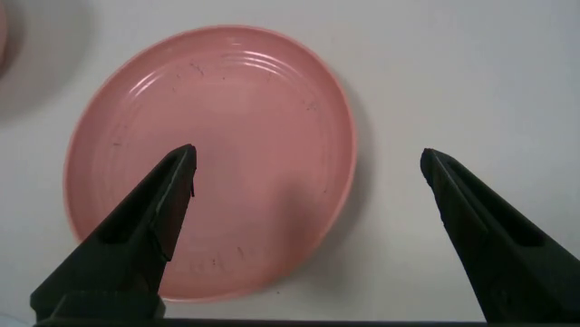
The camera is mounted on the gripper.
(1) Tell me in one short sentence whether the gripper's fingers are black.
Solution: Yes, the gripper's fingers are black.
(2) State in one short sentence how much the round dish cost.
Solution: I can't tell the dish's price from a photo.
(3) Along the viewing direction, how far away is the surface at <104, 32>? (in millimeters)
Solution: 256 mm
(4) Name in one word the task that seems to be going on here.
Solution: Grasping
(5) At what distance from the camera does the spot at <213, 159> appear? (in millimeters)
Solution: 196 mm
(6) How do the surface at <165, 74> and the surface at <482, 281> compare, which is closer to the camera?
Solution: The surface at <482, 281>
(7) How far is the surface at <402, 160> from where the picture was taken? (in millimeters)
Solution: 188 mm
